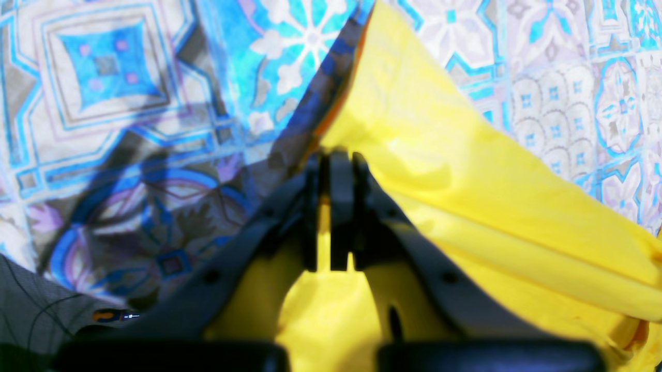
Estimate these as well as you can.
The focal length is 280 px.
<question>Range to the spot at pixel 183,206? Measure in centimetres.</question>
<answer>about 12 centimetres</answer>
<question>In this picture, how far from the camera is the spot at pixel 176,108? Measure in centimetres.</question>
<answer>about 12 centimetres</answer>
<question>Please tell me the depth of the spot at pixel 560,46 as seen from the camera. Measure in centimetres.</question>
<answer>about 20 centimetres</answer>
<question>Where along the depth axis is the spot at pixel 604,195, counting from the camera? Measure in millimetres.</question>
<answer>about 231 millimetres</answer>
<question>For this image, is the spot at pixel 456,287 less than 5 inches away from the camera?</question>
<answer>yep</answer>
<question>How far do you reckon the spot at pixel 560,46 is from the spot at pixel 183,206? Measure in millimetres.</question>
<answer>about 264 millimetres</answer>
